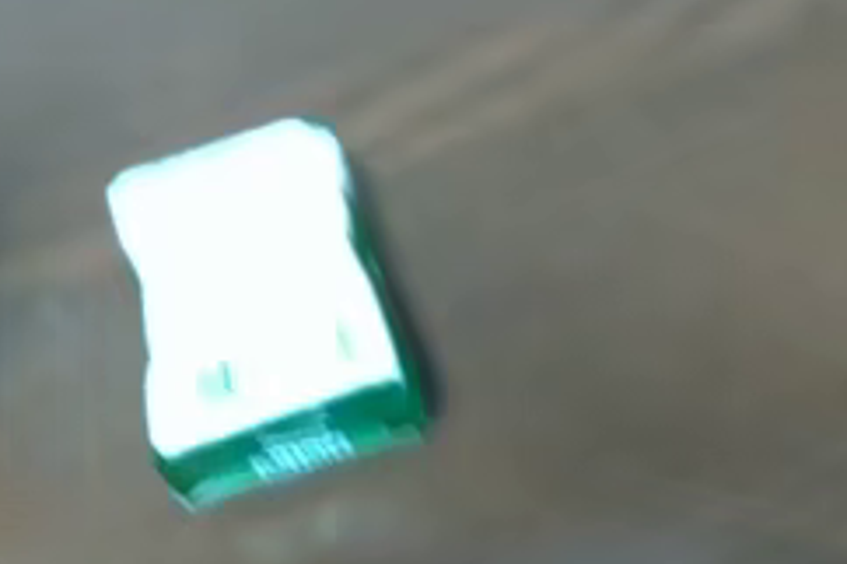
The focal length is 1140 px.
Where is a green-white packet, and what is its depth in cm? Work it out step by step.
Pixel: (285, 362)
Opposite edges: (148, 342), (383, 270)
Size in the image = √((383 − 148)² + (342 − 270)²) = 246 px
Physical size ≈ 5.3 cm
Distance from the camera = focal length × physical size ÷ size in the image = 1140 × 5.3 ÷ 246 = 24.6 cm
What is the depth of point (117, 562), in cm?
24.7
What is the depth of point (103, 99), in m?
0.345
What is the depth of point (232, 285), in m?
0.254
